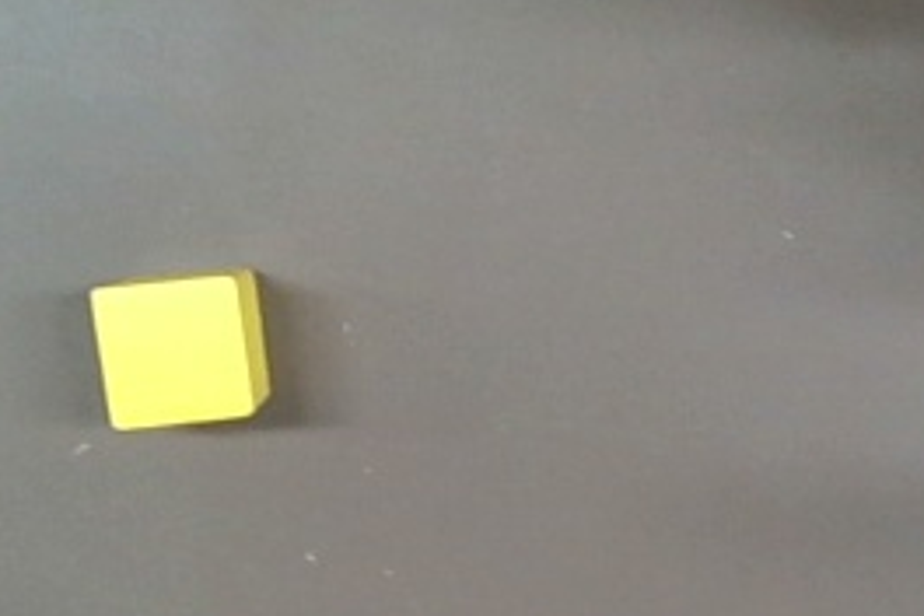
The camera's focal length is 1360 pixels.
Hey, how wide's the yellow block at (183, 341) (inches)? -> Somewhere near 2.1 inches.
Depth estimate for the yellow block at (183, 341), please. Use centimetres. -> Depth: 46.3 centimetres.
